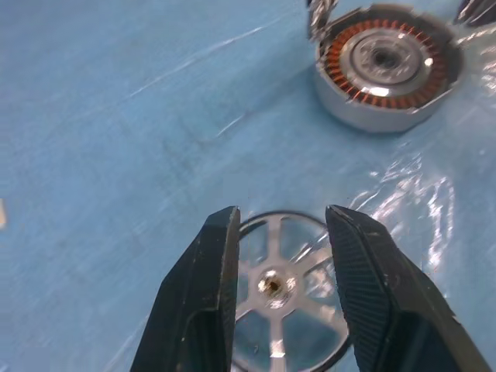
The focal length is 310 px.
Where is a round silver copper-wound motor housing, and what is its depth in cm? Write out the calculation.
Position in the image: (390, 61)
Opposite edges: (317, 68), (463, 68)
Apparent size = 463 − 317 = 146 px
Actual size ≈ 9.3 cm
Distance from the camera = focal length × actual size / apparent size = 310 × 9.3 / 146 = 19.7 cm
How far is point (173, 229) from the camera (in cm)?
19.9
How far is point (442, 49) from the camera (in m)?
0.205
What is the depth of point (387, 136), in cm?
21.8
